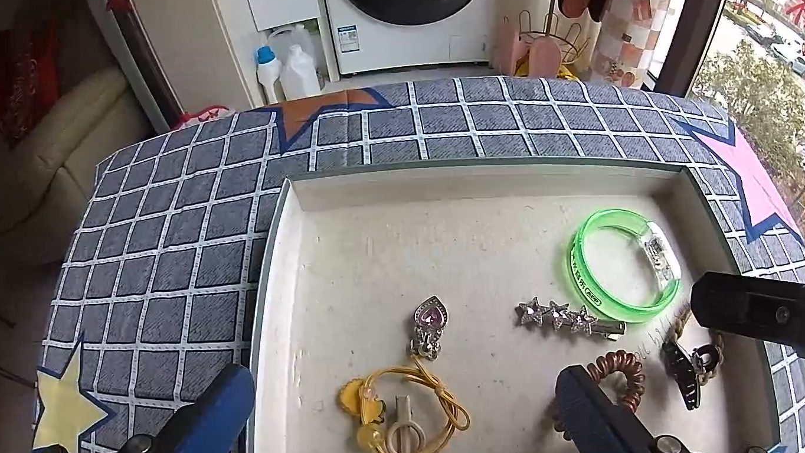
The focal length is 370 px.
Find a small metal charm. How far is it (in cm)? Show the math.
Pixel: (431, 313)
Edges: (420, 356), (435, 296)
Size in the image = √((435 − 420)² + (356 − 296)²) = 62 px
Physical size ≈ 3.3 cm
Distance from the camera = focal length × physical size ÷ size in the image = 370 × 3.3 ÷ 62 = 19.7 cm
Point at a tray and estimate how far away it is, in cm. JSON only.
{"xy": [359, 246], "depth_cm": 22.5}
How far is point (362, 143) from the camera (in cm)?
27.6
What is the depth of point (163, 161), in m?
0.293
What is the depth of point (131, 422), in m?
0.173
